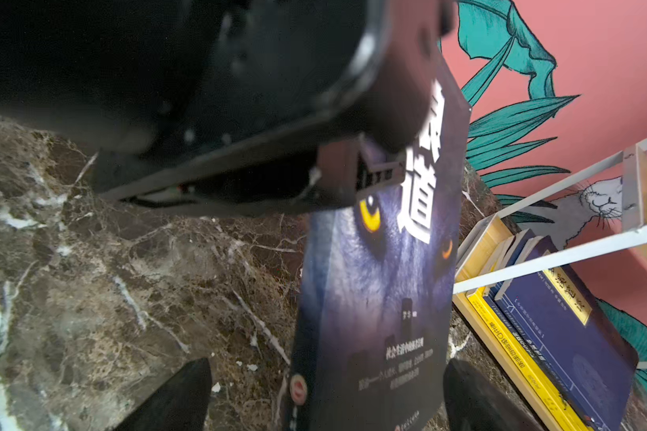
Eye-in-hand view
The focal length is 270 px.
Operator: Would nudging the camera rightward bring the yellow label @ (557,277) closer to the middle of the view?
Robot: yes
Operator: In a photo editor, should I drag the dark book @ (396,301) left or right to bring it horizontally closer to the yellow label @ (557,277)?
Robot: right
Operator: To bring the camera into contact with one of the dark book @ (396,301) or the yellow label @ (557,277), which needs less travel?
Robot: the dark book
